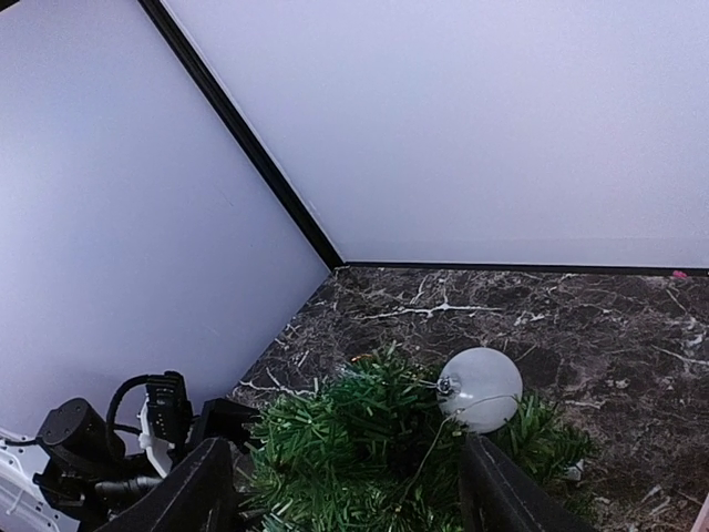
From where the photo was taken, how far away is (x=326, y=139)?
0.667m

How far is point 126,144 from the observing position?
0.629 metres

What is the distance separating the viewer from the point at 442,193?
0.592 m

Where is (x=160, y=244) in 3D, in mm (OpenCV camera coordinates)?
(-362, -44, 684)

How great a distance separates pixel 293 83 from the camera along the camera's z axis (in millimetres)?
610

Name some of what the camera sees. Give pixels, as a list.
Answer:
- frosted white ball [479, 388]

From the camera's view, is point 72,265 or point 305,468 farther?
point 72,265

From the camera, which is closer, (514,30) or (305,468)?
(305,468)

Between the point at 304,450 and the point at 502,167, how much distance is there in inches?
18.24

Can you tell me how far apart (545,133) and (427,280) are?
0.338m

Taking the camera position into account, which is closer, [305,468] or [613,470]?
[305,468]

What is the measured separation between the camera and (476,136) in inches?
18.86

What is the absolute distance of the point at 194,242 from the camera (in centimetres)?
73.1

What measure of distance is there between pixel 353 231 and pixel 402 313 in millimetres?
254

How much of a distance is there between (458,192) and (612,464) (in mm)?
436

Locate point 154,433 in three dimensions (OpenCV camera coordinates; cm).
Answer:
(-14.3, 12.6, 24.3)

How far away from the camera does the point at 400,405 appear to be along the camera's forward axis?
6.60 inches

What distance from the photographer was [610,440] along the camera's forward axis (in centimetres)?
28.7
